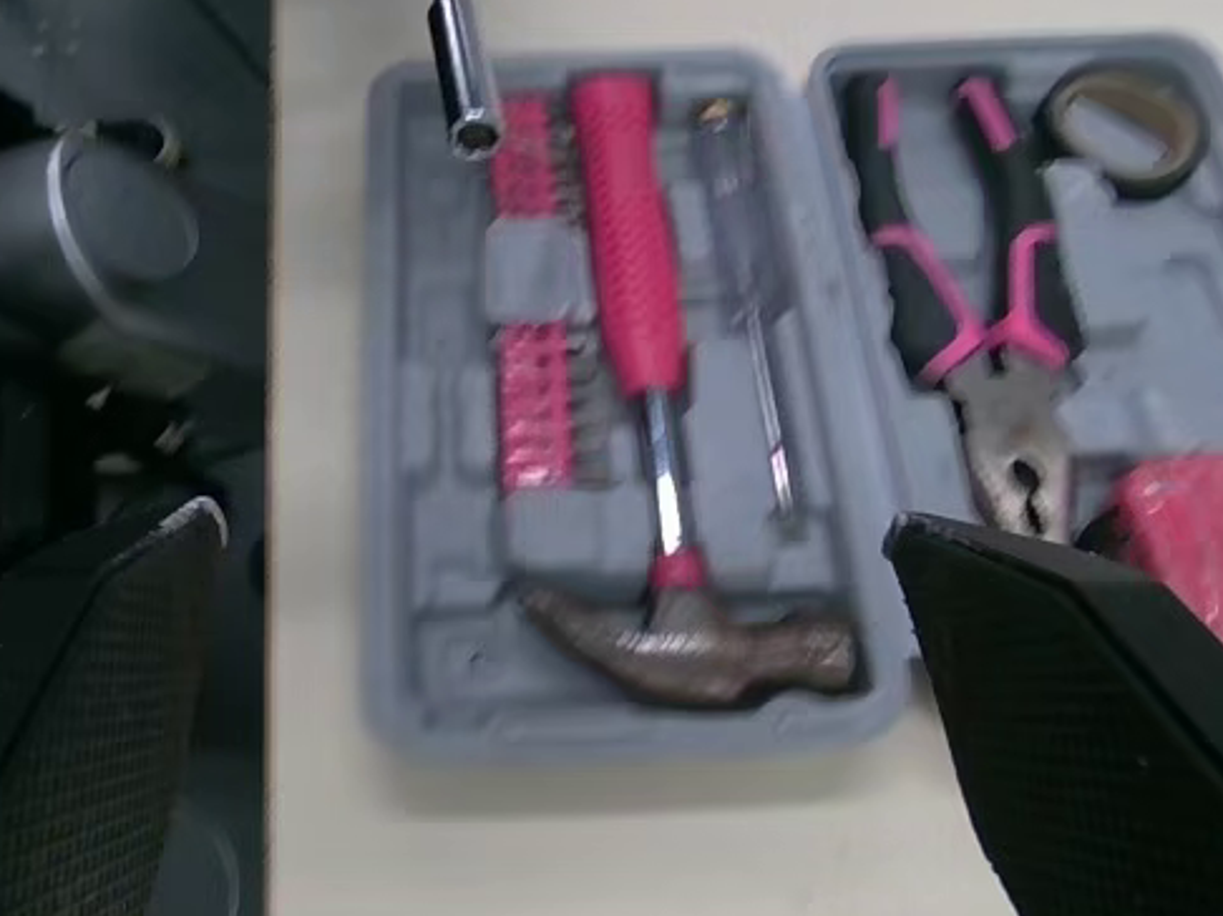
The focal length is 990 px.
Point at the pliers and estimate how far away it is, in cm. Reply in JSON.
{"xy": [1002, 371], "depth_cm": 24.3}
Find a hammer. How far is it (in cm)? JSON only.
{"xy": [690, 655], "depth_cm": 21.2}
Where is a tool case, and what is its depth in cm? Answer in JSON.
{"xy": [1181, 278], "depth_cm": 26.3}
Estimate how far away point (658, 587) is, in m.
0.22
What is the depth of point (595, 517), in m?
0.23
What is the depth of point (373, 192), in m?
0.26
